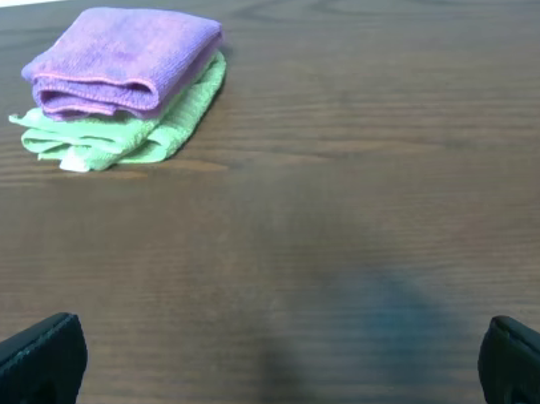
**Question:** Is a small leftward camera yaw a good way to centre the lime-green cloth @ <93, 142>?
**Answer:** Yes

**Question:** If this photo were rotated a quarter turn anticlockwise, which part would the purple cloth @ <129, 56> end up in, top or bottom?
**Answer:** Bottom

**Question:** For someone behind the camera facing the same way, is the purple cloth @ <129, 56> on their right-hand side?
**Answer:** No

